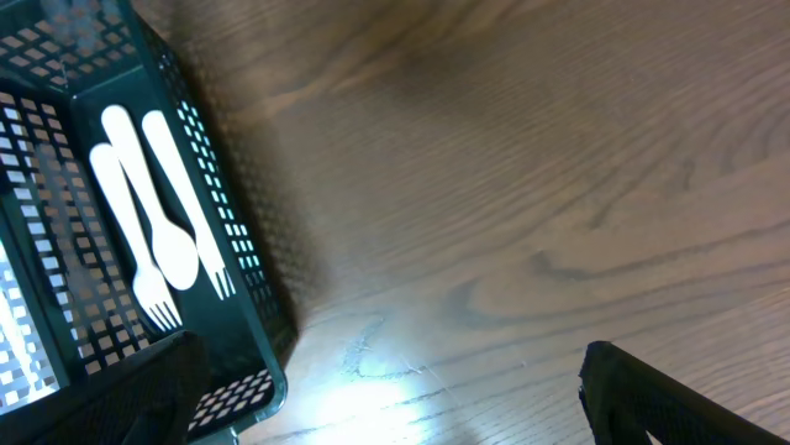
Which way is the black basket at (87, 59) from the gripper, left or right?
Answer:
Pretty sure it's left.
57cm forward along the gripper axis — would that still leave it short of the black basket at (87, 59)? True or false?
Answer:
false
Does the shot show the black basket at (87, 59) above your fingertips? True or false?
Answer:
True.
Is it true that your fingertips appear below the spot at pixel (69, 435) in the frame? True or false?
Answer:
False.
